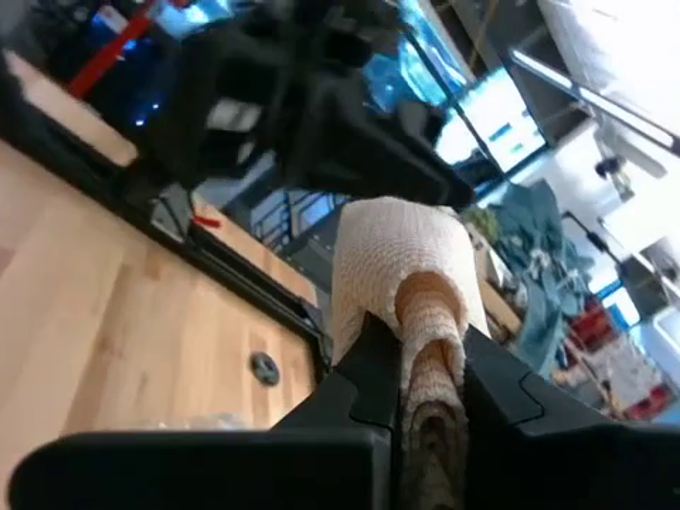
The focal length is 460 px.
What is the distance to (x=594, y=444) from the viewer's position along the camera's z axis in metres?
0.038

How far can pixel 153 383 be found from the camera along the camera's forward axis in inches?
19.25

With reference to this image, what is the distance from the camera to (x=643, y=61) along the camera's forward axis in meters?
3.425

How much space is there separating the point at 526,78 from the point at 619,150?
1266 millimetres

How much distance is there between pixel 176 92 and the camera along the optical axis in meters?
0.199

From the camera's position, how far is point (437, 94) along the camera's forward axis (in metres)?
5.044

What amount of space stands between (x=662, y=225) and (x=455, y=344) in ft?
17.706

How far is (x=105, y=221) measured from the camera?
0.586 m

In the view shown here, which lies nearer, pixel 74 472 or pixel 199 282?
pixel 74 472

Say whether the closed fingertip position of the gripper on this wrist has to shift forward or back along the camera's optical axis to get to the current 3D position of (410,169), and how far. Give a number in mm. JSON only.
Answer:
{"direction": "forward", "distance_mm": 99}

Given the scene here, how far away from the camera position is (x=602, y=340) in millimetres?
4760

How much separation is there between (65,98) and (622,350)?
5406 millimetres

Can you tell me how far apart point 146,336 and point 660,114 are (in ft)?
13.758

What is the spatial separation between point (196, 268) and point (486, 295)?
1.019 m

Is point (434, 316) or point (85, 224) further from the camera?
point (85, 224)

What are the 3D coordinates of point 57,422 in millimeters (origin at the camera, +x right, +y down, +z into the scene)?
(-225, 134, 389)

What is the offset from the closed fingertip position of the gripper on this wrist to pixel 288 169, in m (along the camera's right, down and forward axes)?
(-0.045, -0.059, 0.118)

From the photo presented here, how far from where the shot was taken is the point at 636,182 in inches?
174.78

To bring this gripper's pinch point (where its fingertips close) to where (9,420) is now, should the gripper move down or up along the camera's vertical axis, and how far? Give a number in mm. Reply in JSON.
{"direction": "down", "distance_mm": 105}

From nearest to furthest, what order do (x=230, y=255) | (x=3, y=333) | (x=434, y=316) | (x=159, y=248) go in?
(x=434, y=316), (x=3, y=333), (x=159, y=248), (x=230, y=255)

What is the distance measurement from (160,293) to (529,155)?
17.155 ft

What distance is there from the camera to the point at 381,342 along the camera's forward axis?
0.086m

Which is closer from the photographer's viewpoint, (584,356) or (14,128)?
(14,128)

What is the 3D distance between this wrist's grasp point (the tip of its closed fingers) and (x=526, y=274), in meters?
1.564

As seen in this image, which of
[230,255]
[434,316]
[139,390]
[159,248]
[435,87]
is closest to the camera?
[434,316]

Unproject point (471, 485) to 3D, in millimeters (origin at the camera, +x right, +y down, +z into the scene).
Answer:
(21, 36, 71)

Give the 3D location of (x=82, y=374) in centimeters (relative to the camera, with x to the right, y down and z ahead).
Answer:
(-22.9, 10.7, 43.4)
